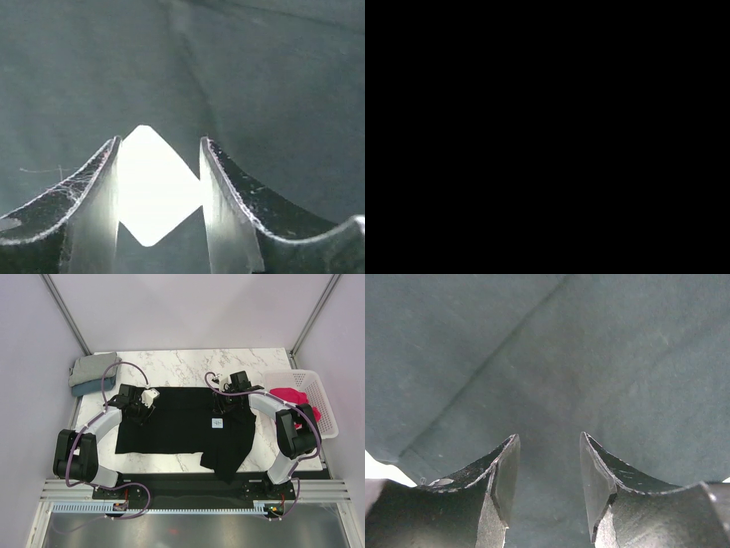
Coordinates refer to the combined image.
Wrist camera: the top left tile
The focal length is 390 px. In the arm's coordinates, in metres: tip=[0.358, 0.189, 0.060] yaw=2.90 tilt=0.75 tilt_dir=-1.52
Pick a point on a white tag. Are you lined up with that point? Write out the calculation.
White tag: at (152, 186)
Spot straight below the gripper: (185, 124)
Gap right in the image ≈ -0.017 m
Gap up in the image ≈ -0.034 m
Image right, in the arm's axes = (cos(yaw), sin(yaw)) = (cos(2.90), sin(2.90)) = (-0.971, 0.239)
Image up, in the arm's axes = (-sin(yaw), cos(yaw)) = (-0.239, -0.971)
Move = gap right * image right + gap up * image up = -0.017 * (-0.971, 0.239) + (-0.034) * (-0.239, -0.971) = (0.025, 0.029) m
Target = tip + move = (0.358, 0.189) + (0.025, 0.029) = (0.383, 0.218) m
Distance to move = sqrt(0.025^2 + 0.029^2) = 0.038 m
Lined up (within 0.02 m)? 0.038 >= 0.02, so no
